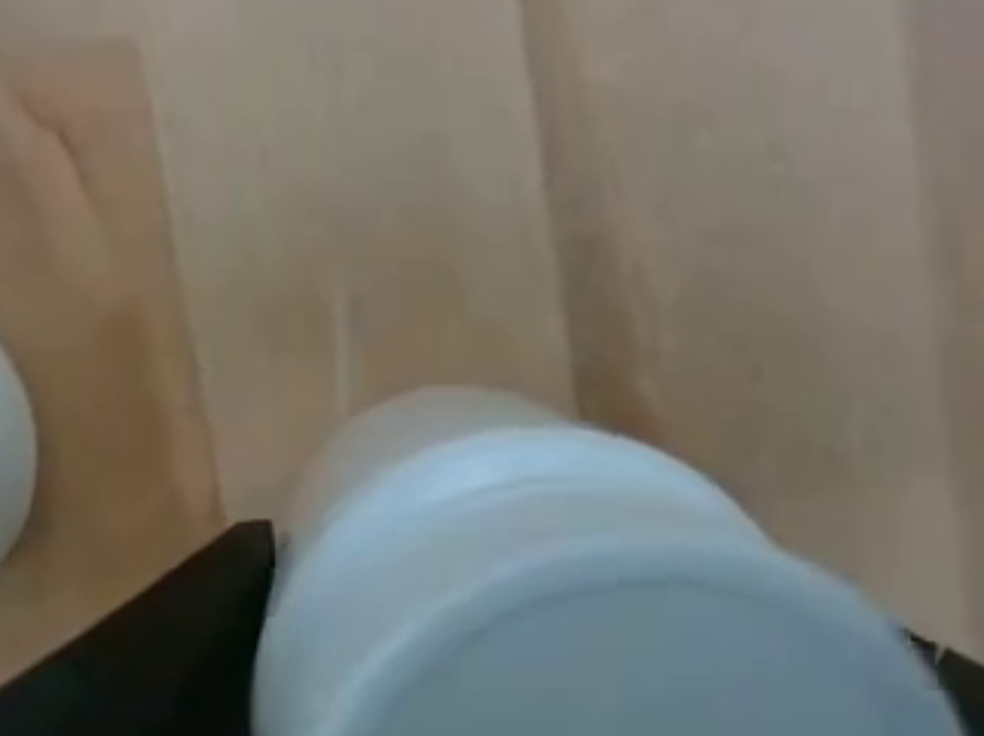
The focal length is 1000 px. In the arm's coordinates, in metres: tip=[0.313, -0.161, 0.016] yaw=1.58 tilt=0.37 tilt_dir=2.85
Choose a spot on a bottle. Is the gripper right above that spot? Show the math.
Bottle: pixel (621, 661)
Spot straight below the gripper: (474, 573)
Gap right in the image: about -0.003 m
Gap up in the image: about 0.005 m (measured parallel to the ground, though from here the point appears below the landing spot)
Image right, in the arm's axes = (cos(yaw), sin(yaw)) = (cos(1.58), sin(1.58)) = (-0.009, 1.000)
Image up, in the arm's axes = (-sin(yaw), cos(yaw)) = (-1.000, -0.009)
Move = gap right * image right + gap up * image up = -0.003 * (-0.009, 1.000) + 0.005 * (-1.000, -0.009) = (-0.005, -0.003) m
Target = tip + move = (0.313, -0.161) + (-0.005, -0.003) = (0.308, -0.164) m
Distance to move = sqrt((-0.005)^2 + (-0.003)^2) = 0.006 m
Lined up (within 0.02 m)? 0.006 < 0.02, so yes
